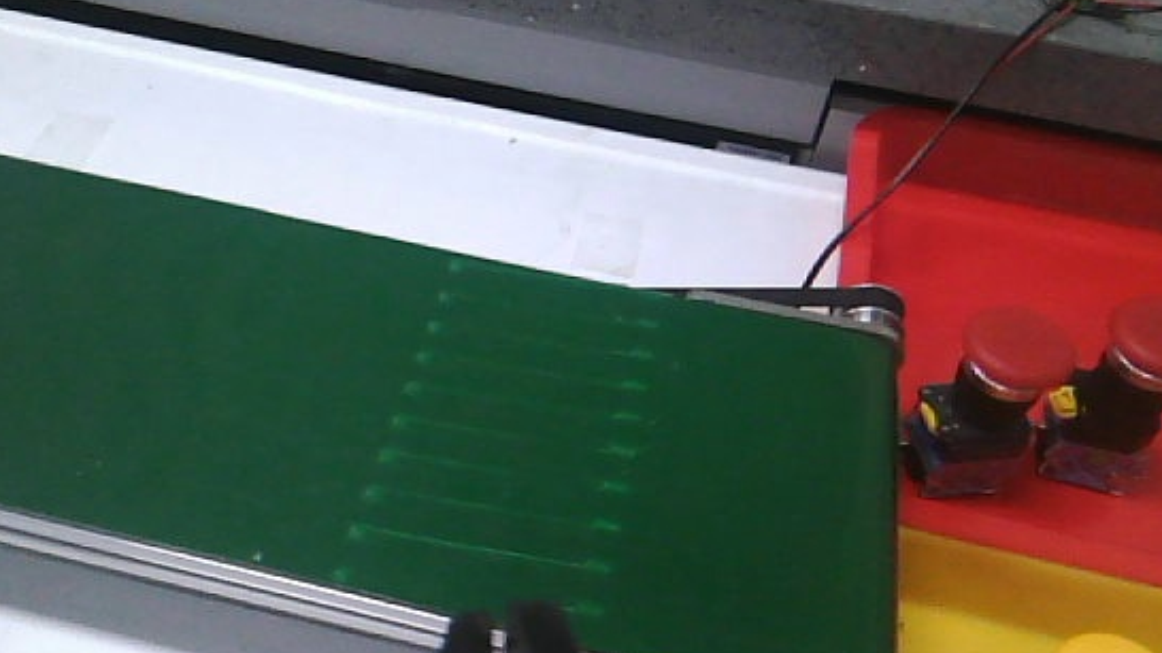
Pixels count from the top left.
Q: In screen terms, is the red button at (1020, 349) up or down from the red tray at (1063, 226)?
(A) down
(B) up
A: A
Q: Assess: is the red button too wide for a finger spread of 20 mm?
(A) No
(B) Yes
A: B
Q: Does the red button need to be pushed right or left to be horizontally centred in the photo?
(A) right
(B) left
A: B
